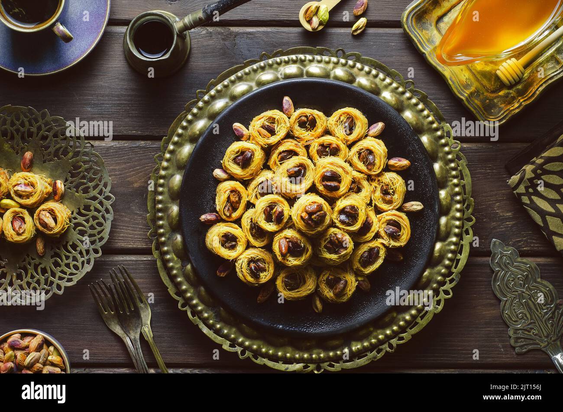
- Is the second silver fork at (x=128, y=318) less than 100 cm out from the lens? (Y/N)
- Y
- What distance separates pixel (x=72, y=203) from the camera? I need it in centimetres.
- 72.5 cm
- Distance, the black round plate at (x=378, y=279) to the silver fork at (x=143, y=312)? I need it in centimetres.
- 26.4 cm
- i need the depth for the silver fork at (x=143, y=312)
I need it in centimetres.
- 73.5 cm
